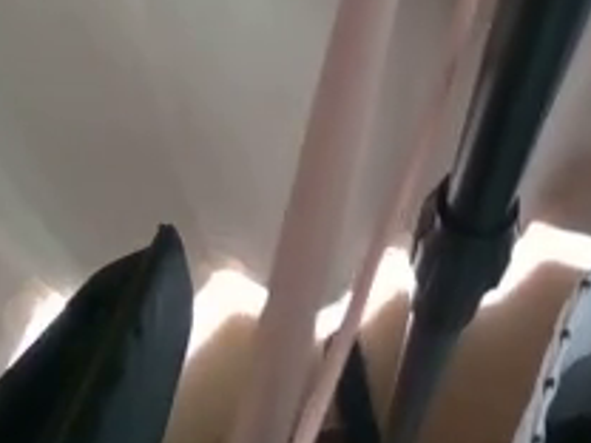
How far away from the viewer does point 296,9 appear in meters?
0.633

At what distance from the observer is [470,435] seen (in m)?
1.011

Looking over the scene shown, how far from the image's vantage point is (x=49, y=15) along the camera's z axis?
1.916 ft

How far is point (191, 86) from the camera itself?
694 millimetres

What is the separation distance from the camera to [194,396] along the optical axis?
3.435 feet

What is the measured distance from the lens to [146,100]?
700 millimetres

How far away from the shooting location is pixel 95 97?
68.3cm

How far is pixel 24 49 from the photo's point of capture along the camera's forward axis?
0.607 meters

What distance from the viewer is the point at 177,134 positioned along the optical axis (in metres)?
0.755
